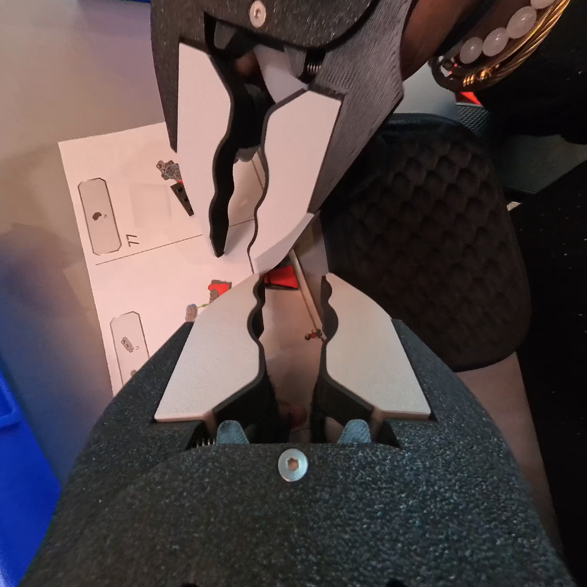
**Question:** So is the small red-and-black lego sub-assembly at (x=281, y=279) further from the camera than 300 mm, would you say? Answer yes or no.
**Answer:** no

**Question:** Depth estimate for pixel (x=135, y=48), please. Answer in mm. A rough figure will do. Tell me briefly.
**Answer:** Approximately 191 mm.

**Question:** Estimate, in the real 3D scene, the distance from the small red-and-black lego sub-assembly at (x=281, y=279) to pixel (x=49, y=354). Answer in mm. A rough figure will do. Tell me briefly.
**Answer:** 141 mm

**Question:** If I'm looking through this camera, how far away is pixel (x=494, y=79), in mm? A rough figure will do. Tell me briefly.
**Answer:** Roughly 130 mm.

**Question:** Give the depth of pixel (x=507, y=132) relative to the camera. Answer in mm. A rough figure will do. Tell me briefly.
**Answer:** The camera is 235 mm from pixel (x=507, y=132).

**Question:** is pixel (x=87, y=267) nearer to camera compared to pixel (x=348, y=531)
Answer yes or no.
**Answer:** no

**Question:** Which is nearest the camera out of pixel (x=513, y=138) and pixel (x=49, y=354)? Tell me briefly.
**Answer:** Going with pixel (x=49, y=354).

**Question:** How far apart are pixel (x=135, y=48) and pixel (x=87, y=267) in real space, point to point, in mm? A rough figure will do. Tell me briefly.
**Answer:** 177 mm

